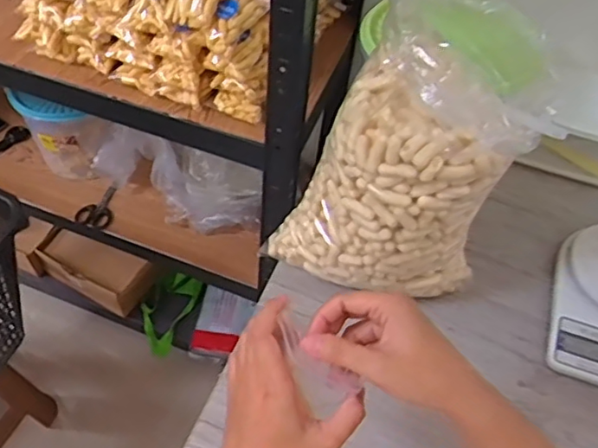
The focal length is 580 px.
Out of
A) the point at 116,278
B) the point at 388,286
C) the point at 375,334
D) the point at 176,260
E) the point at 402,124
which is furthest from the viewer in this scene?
the point at 116,278

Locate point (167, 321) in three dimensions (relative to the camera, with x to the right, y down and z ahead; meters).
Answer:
(-0.325, 0.240, 1.399)

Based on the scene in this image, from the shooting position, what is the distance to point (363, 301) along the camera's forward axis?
0.396 m

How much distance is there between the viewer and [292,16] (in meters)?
0.577

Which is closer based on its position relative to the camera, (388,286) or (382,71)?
(382,71)

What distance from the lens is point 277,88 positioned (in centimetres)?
65.5

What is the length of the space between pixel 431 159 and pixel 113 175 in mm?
768

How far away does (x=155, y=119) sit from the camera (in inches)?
30.44

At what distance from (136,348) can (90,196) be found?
0.557 m

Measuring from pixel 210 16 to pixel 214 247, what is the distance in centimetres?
49.9

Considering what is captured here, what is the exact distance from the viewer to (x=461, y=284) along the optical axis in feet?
2.421

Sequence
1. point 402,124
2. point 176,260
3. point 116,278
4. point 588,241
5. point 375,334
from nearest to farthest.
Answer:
point 375,334 < point 402,124 < point 588,241 < point 176,260 < point 116,278

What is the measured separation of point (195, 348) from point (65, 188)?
48.7 cm

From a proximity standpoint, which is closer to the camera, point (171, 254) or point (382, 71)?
point (382, 71)

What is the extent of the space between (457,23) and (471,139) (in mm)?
167

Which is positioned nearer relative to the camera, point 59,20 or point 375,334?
point 375,334

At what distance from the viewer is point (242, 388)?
0.396 metres

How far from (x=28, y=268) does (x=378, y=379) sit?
129.4 centimetres

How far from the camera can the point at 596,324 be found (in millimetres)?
694

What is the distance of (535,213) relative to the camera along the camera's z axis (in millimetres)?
825

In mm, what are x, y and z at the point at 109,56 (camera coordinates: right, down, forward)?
(-255, -225, 748)

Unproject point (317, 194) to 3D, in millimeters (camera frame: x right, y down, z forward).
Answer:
(19, -33, 647)

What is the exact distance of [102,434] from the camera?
1.393 meters
